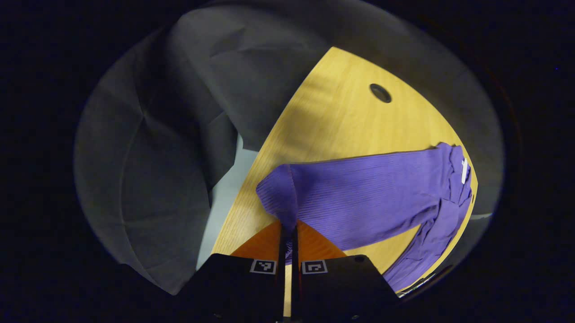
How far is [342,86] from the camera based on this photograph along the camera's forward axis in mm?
218

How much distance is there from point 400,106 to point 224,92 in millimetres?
544

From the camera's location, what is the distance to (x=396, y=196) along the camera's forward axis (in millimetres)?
167

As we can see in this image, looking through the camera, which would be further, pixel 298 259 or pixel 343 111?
pixel 343 111

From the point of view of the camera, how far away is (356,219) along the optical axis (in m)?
0.16

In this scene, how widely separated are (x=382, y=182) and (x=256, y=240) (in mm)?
178

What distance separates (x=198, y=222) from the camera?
0.63 metres

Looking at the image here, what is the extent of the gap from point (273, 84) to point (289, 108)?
30.0 centimetres

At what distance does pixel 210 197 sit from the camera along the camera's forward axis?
818 millimetres

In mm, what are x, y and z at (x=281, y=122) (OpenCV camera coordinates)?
(-8, -67, 193)

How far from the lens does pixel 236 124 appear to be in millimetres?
635

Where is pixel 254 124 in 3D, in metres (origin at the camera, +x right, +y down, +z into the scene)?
(-0.148, -0.206, 0.609)

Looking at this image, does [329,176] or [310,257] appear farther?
[329,176]

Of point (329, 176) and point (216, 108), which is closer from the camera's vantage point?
point (329, 176)

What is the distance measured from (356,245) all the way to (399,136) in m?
0.22

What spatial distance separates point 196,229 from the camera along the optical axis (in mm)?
619

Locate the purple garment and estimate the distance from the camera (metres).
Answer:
[368, 197], 0.166 metres

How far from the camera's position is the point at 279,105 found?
48.8 cm
